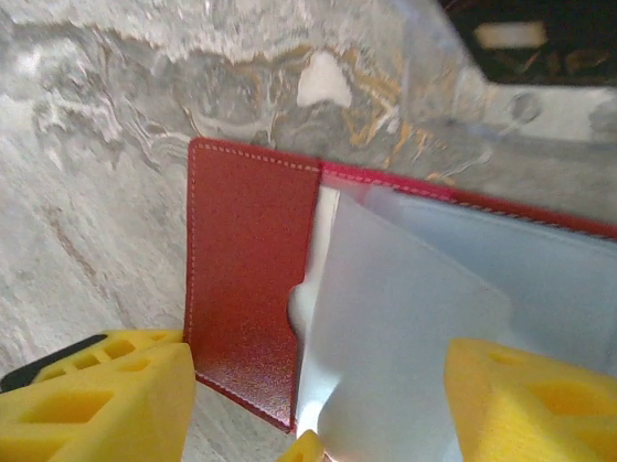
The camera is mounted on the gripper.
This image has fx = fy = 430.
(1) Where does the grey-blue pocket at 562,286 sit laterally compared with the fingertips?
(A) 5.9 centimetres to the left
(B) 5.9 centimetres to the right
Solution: (B) 5.9 centimetres to the right
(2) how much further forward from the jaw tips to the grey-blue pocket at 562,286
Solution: 1.5 centimetres
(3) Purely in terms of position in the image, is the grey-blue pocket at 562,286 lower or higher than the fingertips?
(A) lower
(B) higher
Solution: (B) higher
